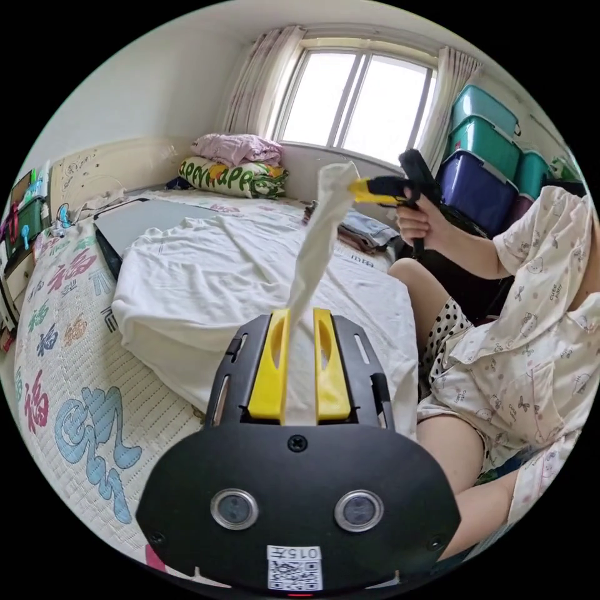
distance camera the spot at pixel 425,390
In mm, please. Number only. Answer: 468
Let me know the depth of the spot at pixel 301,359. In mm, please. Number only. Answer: 275
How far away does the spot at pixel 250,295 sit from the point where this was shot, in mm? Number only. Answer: 362
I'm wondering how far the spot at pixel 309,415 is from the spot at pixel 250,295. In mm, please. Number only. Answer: 257
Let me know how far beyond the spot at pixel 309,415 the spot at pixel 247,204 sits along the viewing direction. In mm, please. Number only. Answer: 1003
